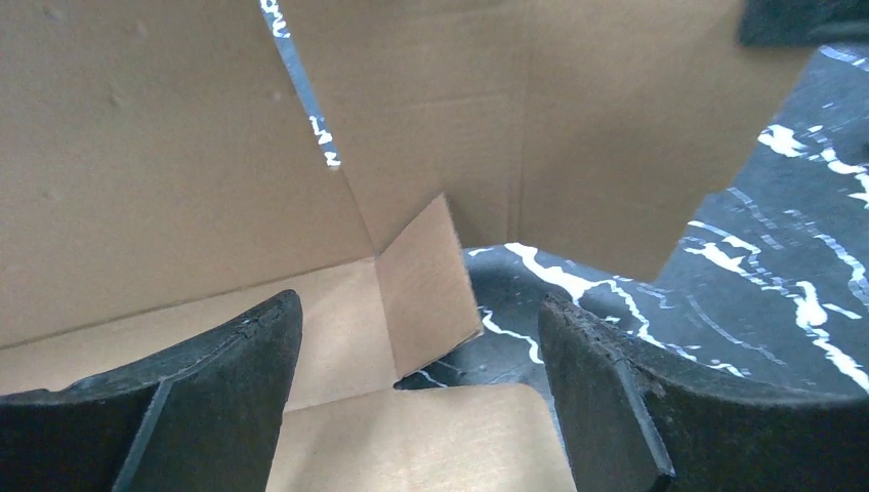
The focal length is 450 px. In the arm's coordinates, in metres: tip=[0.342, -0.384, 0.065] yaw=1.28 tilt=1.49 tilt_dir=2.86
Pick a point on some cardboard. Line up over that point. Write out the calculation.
Cardboard: at (571, 112)
Where the gripper would land: (425, 331)
Offset right in the picture ≈ 0.049 m
Offset up in the picture ≈ 0.036 m
Picture right, in the arm's axes = (cos(yaw), sin(yaw)) = (cos(1.28), sin(1.28)) = (0.287, 0.958)
Picture up, in the arm's axes = (-sin(yaw), cos(yaw)) = (-0.958, 0.287)
Move = offset right × picture right + offset up × picture up = 0.049 × (0.287, 0.958) + 0.036 × (-0.958, 0.287) = (-0.020, 0.057) m
Target = tip + move = (0.342, -0.384) + (-0.020, 0.057) = (0.322, -0.327) m
Length of the move = √((-0.020)² + 0.057²) = 0.060 m
Already lined up (within 0.02 m)? 0.060 ≥ 0.02, so no
